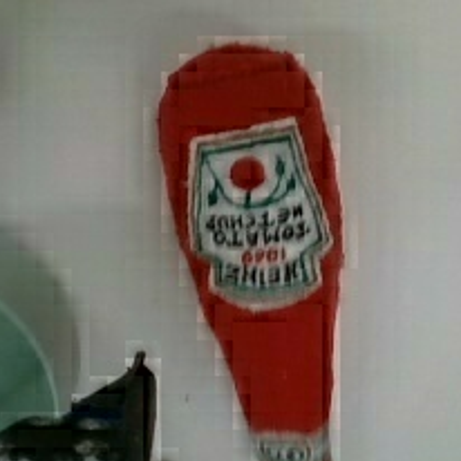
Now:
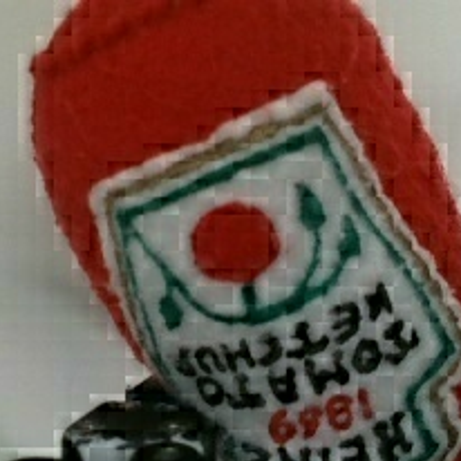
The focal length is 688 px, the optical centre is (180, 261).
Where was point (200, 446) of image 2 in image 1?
on the gripper
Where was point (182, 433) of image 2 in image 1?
on the gripper
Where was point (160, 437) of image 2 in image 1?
on the gripper
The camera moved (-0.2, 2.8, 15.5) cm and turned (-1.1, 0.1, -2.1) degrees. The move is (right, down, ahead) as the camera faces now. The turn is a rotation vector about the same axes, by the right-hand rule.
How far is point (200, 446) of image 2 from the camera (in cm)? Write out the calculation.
Match in image 1: it moves with the camera, so can't triangulate
Depth by eye ≈ 11.6 cm
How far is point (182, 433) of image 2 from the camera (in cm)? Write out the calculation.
Match in image 1: it moves with the camera, so can't triangulate
Depth by eye ≈ 11.8 cm
